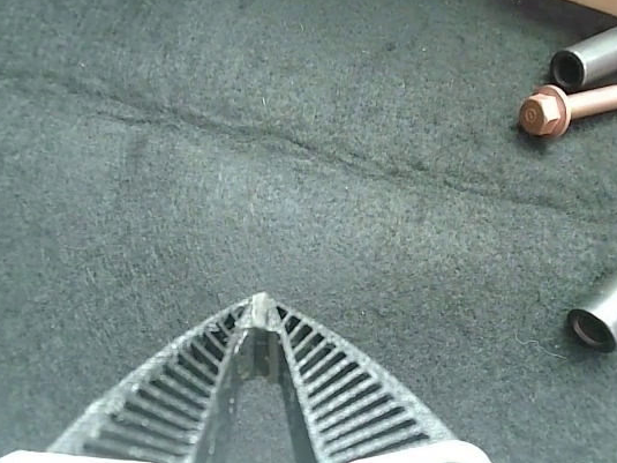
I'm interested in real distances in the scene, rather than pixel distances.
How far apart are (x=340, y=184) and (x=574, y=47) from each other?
0.111 metres

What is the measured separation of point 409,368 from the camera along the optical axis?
0.165 m

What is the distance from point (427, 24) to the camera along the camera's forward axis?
0.731 feet

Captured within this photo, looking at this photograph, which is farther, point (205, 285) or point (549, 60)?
point (549, 60)

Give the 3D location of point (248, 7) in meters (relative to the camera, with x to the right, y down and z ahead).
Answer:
(-0.025, -0.093, 0.218)

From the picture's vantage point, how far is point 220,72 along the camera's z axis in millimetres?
204

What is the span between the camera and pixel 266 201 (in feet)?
0.602

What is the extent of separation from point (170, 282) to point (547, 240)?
133mm

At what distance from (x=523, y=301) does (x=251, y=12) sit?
0.508 feet

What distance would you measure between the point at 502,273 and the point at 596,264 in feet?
0.120

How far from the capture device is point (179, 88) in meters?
0.199

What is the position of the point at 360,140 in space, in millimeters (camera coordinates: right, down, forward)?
(20, -35, 197)

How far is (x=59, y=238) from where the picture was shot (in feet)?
0.564

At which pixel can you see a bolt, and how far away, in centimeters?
(582, 104), 20.2 centimeters

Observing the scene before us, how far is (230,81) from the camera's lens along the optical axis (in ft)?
0.663

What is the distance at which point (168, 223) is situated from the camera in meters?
0.177
